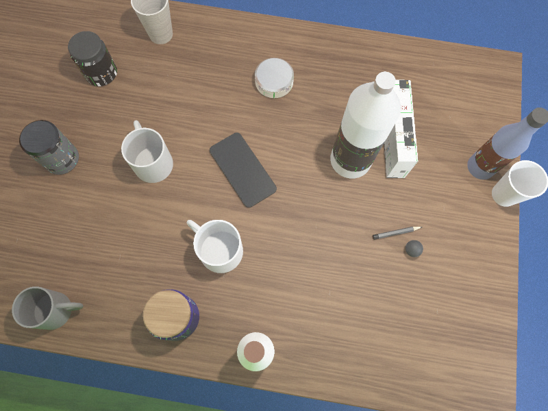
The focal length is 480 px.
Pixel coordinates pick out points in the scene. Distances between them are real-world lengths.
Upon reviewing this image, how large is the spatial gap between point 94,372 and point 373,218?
131.6cm

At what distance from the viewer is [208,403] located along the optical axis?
174.7cm

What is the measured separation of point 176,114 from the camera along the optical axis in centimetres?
104.2

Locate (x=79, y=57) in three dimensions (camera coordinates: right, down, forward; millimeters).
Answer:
(-391, -298, 960)

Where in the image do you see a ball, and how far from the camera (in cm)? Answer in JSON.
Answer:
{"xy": [414, 248], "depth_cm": 93.0}

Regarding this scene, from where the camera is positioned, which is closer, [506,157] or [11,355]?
[506,157]

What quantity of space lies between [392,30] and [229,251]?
5.527 ft

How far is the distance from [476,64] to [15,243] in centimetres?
106.3

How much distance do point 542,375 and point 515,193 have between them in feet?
4.039

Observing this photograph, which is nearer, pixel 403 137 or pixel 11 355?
pixel 403 137

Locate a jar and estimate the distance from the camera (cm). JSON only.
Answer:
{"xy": [92, 58], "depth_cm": 96.7}

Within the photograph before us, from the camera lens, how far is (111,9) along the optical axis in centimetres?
111.9

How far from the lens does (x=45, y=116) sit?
3.403 feet

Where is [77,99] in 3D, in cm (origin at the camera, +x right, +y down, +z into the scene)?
(-43.1, -23.2, 105.0)

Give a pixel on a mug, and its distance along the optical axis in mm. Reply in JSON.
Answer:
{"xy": [217, 245], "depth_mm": 956}

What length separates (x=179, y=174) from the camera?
1003 mm

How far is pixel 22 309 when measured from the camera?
871 mm

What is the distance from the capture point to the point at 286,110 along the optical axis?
1049 mm

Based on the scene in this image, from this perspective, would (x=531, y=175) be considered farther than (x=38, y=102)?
No

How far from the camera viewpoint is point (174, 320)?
814mm
